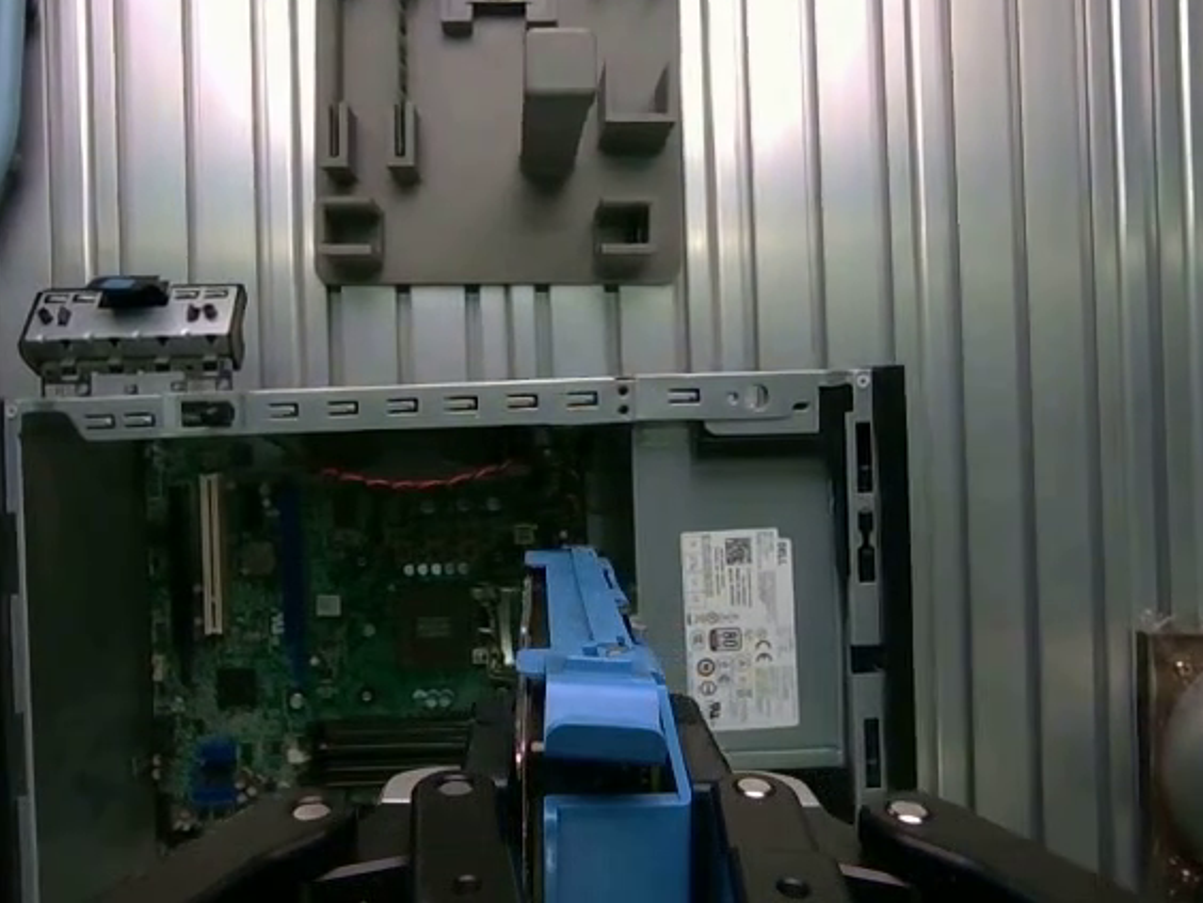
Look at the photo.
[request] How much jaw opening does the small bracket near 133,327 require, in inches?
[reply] Best guess: 1.7 in.
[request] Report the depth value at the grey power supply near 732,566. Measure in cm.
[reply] The depth is 32.7 cm.
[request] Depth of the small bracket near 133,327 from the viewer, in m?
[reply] 0.350 m.
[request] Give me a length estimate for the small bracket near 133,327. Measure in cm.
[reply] Looks like 9.3 cm.
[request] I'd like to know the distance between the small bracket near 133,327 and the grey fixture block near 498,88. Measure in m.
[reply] The distance is about 0.243 m.
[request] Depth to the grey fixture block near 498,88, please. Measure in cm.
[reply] 47.6 cm, roughly.
